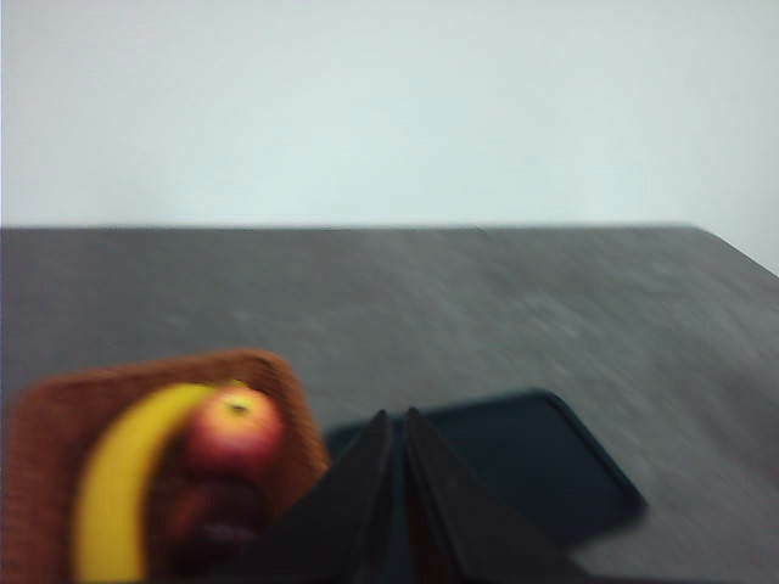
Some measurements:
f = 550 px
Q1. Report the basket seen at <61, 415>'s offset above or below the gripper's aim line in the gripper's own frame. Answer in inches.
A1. Down by 6.2 in

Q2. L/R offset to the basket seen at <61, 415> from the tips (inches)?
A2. Left by 9.8 in

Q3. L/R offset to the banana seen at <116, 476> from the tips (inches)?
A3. Left by 7.4 in

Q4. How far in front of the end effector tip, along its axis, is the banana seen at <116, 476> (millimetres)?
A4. 197 mm

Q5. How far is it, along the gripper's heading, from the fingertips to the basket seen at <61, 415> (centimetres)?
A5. 24.5 cm

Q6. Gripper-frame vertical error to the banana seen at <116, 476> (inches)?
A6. Down by 6.8 in

